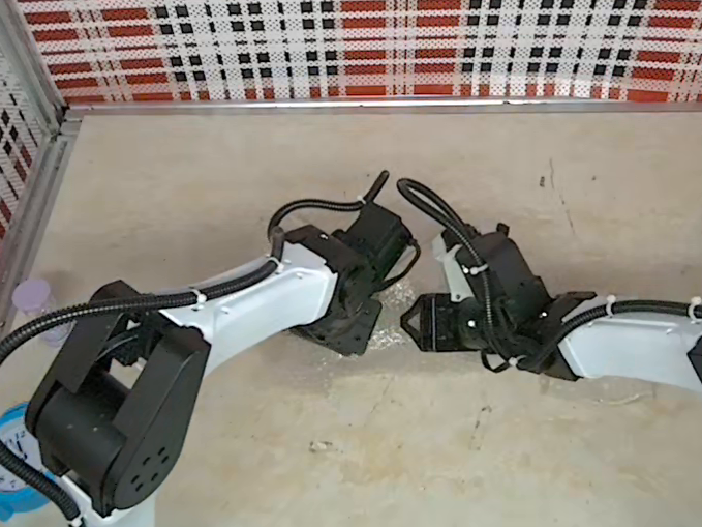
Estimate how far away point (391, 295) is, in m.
0.979
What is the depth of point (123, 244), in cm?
107.5
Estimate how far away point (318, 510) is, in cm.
84.4
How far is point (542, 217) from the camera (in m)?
1.099
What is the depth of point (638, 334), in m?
0.601
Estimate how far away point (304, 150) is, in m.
1.186
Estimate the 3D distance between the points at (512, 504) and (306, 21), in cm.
73.5
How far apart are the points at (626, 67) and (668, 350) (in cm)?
76.3
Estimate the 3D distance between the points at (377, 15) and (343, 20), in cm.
5.3
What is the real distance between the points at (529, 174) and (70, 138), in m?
0.729
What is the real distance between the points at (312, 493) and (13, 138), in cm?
71.6
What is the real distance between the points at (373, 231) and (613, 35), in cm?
63.1
